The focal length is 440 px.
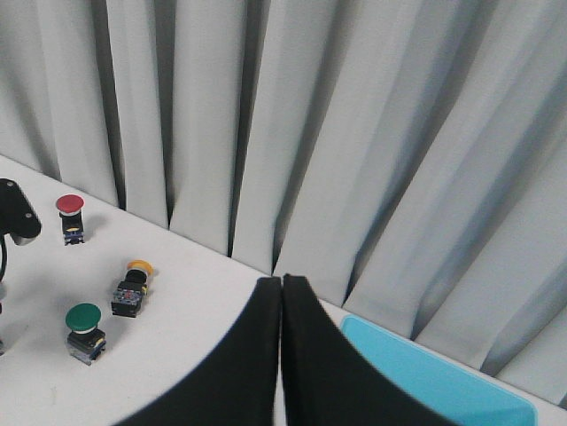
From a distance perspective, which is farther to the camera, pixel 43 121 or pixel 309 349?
pixel 43 121

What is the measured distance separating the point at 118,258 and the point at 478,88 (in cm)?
56.2

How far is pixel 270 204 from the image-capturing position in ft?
2.064

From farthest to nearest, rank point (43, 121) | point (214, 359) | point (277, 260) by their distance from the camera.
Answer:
point (43, 121), point (277, 260), point (214, 359)

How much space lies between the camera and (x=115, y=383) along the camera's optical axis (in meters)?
0.543

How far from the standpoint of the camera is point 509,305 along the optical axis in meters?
0.564

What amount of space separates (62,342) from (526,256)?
0.585 meters

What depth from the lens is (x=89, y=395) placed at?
1.728ft

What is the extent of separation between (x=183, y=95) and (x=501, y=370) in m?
0.617

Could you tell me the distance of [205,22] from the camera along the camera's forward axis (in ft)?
1.634

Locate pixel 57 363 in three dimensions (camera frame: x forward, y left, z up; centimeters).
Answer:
(54.8, 27.8, -20.0)

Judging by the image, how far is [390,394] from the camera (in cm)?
6.5

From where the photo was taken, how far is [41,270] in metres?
0.652

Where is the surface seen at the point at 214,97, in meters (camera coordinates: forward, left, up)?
(0.557, 0.084, 0.134)

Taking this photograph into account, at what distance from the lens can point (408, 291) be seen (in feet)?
2.083

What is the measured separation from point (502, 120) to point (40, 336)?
61.3cm

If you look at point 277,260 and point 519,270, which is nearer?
point 519,270

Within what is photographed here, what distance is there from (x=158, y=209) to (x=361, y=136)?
40.0cm

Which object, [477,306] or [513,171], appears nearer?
[513,171]

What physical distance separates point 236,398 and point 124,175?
73.9cm

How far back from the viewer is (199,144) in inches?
23.88

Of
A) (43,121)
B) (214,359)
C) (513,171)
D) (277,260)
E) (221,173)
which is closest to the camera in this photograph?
(214,359)

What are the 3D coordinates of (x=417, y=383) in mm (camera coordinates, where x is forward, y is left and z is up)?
(564, -176, -232)
